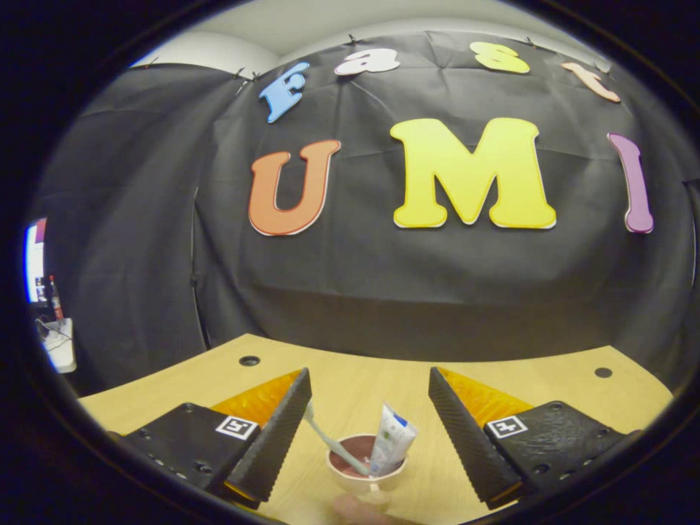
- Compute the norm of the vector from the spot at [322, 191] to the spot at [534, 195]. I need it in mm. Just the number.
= 511
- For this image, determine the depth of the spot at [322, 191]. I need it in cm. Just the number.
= 58.4
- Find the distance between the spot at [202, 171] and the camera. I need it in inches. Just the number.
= 30.1
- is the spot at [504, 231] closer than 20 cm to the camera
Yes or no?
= No
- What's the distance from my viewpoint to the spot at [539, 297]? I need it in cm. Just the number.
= 36.6
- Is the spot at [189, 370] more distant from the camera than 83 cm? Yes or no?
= No
